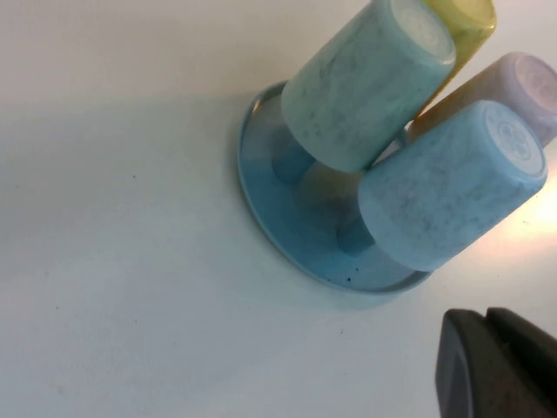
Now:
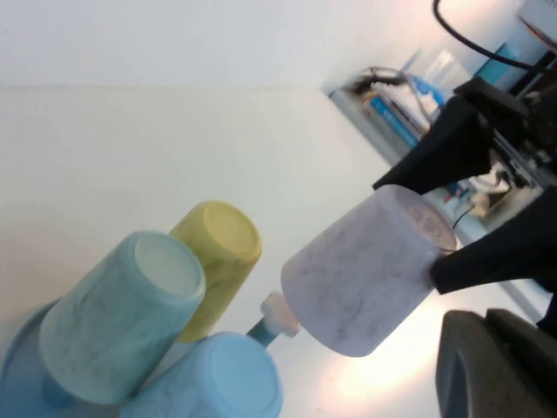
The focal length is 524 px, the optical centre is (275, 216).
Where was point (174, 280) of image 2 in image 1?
[430, 39]
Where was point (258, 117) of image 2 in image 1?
out of view
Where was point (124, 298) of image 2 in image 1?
[377, 56]
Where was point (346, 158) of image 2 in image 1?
out of view
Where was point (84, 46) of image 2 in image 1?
out of view
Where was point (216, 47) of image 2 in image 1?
out of view
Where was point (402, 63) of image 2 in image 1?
out of view
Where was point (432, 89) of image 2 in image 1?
out of view
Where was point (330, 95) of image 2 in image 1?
out of view
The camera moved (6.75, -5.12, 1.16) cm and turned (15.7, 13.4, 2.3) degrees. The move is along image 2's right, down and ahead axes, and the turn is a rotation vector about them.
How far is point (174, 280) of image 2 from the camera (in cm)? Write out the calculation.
In image 1: (430, 39)
Lens distortion: small
Corrected for the turn = (430, 39) rotated by (-15.7, -13.4, -2.3) degrees = (294, 190)
Parallax in x = 294 − 174 = 120 px
Pixels from centre = 294 − 275 = 19 px
Depth = (focal length × move right − pixels from centre × move ahead) ÷ parallax = (524 × 6.75 − 19 × 1.16) ÷ 120 = (3537 − 22.04) ÷ 120 = 3514.96 ÷ 120 = 29.3 cm
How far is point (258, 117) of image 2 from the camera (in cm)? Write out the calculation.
In image 1: out of view, so can't triangulate
Depth by eye ≈ 89.2 cm
